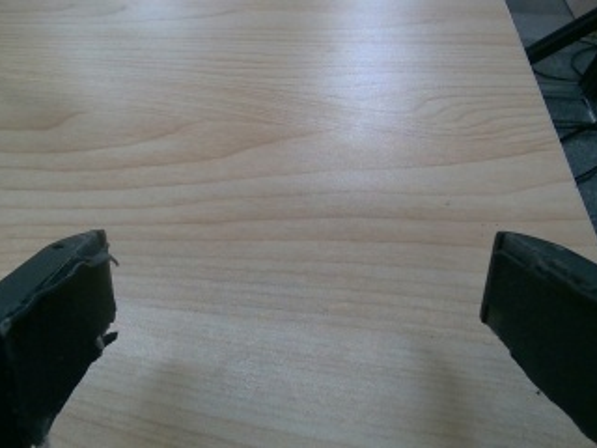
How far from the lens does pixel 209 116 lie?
0.544ft

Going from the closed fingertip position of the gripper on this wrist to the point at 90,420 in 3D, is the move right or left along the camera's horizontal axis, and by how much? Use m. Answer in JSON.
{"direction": "left", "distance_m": 0.051}

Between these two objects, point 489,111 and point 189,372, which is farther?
point 489,111

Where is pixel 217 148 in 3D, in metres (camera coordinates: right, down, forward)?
(-0.031, -0.029, 0.154)

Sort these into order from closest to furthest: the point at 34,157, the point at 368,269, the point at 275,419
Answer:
the point at 275,419, the point at 368,269, the point at 34,157

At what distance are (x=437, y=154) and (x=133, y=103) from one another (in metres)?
0.127

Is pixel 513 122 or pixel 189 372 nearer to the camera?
pixel 189 372

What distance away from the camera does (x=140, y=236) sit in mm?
129

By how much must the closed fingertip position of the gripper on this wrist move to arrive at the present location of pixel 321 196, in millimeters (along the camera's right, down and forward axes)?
(9, -16, 28)

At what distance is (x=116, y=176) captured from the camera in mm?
145

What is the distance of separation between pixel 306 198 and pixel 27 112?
0.130 m

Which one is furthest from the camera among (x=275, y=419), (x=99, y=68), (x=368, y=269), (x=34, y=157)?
(x=99, y=68)

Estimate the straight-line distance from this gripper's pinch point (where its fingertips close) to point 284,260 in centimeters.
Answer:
1.4

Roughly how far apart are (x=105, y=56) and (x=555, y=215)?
0.203m

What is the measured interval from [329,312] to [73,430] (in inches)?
2.82

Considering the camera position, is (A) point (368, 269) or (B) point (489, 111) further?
(B) point (489, 111)

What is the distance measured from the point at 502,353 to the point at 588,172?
37.97 inches

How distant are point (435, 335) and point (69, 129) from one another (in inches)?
6.14

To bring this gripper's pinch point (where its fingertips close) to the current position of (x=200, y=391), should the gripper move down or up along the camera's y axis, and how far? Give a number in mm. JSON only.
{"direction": "down", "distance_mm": 36}

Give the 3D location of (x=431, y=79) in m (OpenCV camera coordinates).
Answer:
(0.058, -0.063, 0.182)

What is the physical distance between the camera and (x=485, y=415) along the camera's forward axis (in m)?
0.101

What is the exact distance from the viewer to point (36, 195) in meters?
0.139

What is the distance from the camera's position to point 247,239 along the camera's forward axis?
129 mm

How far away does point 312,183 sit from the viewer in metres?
0.144

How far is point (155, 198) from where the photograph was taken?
139 mm

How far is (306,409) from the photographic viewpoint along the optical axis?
0.328 feet

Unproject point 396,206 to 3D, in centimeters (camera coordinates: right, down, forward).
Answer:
(3.2, -0.6, 13.9)
